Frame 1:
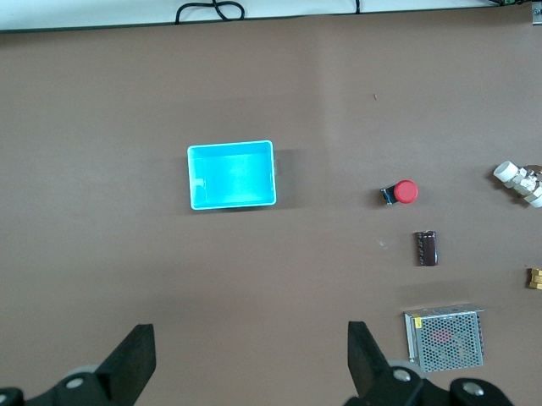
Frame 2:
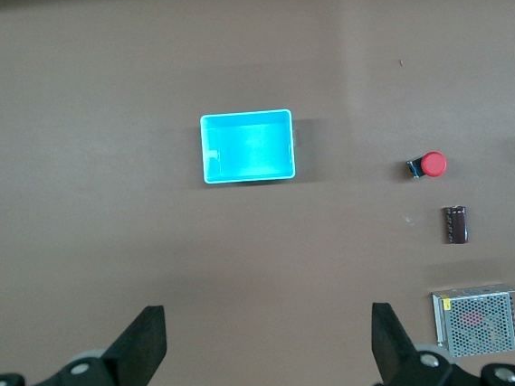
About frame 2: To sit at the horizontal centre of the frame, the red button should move left.
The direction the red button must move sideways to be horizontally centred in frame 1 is left.
